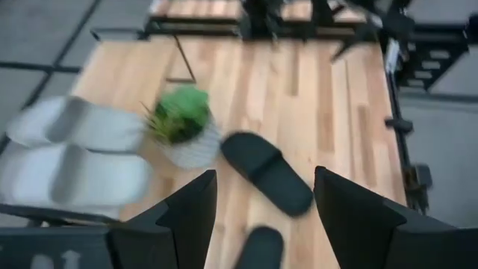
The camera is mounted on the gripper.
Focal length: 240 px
### Which way do you tap the black slide at x=251, y=154, left or right in this view, to open the gap between it and the light grey slide at x=60, y=176?
(1) left
(2) right
2

### If the black slide at x=251, y=154 and the light grey slide at x=60, y=176 traded places in a tray, with the light grey slide at x=60, y=176 moving to where the black slide at x=251, y=154 is, which way in the image would the light grey slide at x=60, y=176 move, left or right?
(1) right
(2) left
1

